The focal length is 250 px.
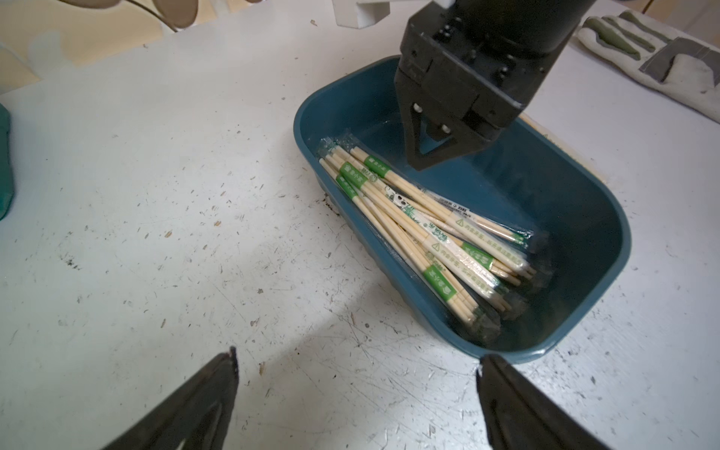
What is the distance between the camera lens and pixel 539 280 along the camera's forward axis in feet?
0.68

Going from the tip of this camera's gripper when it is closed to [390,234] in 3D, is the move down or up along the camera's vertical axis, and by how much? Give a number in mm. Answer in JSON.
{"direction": "up", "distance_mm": 40}

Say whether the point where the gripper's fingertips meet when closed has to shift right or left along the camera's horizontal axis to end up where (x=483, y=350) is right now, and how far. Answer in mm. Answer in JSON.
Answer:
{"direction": "right", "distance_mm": 67}

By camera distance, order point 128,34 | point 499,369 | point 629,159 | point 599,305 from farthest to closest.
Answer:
point 128,34 > point 629,159 > point 599,305 > point 499,369

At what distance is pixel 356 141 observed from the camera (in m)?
0.29

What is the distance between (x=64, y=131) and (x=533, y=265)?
0.53 m

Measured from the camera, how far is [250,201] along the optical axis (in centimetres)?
25.4

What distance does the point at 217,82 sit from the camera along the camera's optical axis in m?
0.34

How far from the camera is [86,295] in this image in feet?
0.70

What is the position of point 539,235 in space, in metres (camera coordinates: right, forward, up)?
(0.166, 0.232, -0.011)

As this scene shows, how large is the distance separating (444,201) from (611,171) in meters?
0.19

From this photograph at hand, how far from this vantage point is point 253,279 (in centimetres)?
21.9

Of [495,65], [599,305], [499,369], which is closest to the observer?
[499,369]

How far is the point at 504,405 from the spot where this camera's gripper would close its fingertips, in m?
0.05

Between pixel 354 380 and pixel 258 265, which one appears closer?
pixel 354 380

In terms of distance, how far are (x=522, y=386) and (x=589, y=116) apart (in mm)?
367

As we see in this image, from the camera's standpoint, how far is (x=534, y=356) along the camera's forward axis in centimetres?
13.3

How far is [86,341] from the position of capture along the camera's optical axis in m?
0.20

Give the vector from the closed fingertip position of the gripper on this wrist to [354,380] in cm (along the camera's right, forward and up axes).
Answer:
(-0.3, 9.0, -5.8)

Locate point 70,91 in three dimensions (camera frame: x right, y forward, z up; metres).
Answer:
(-0.383, 0.334, 0.164)

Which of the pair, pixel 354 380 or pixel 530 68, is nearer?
pixel 530 68

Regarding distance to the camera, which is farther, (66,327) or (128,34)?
(128,34)

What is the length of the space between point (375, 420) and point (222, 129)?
0.32 m

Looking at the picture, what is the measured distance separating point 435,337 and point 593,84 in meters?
0.39

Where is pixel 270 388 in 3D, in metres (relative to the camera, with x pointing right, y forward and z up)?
(-0.065, 0.184, -0.113)

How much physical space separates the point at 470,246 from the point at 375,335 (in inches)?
4.37

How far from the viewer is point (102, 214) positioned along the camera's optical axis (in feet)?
0.82
